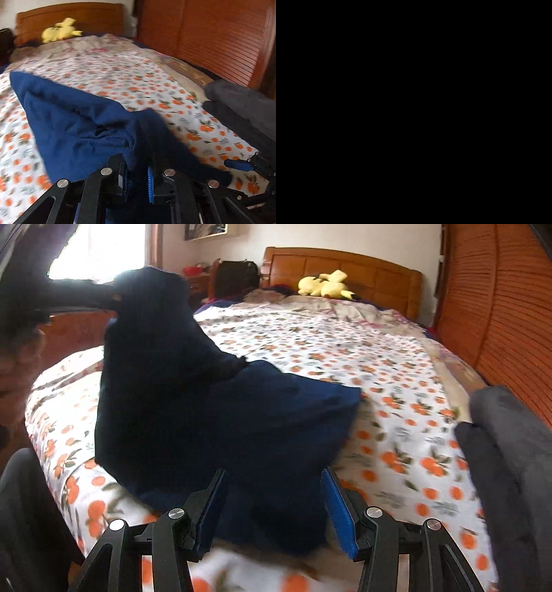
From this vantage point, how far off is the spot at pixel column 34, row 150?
29.7 centimeters
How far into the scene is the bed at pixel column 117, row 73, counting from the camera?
73.0 centimeters
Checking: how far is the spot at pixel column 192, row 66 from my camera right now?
82.0 centimeters
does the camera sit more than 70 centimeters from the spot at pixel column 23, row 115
No
